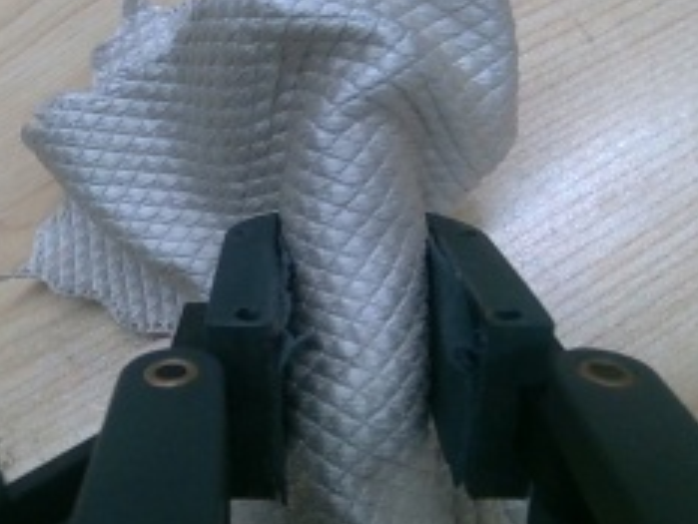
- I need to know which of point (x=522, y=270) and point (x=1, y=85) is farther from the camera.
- Point (x=1, y=85)
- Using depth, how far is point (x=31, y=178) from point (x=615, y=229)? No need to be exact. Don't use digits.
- One hundred eighteen millimetres
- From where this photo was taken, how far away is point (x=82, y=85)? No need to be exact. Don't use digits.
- One hundred forty millimetres
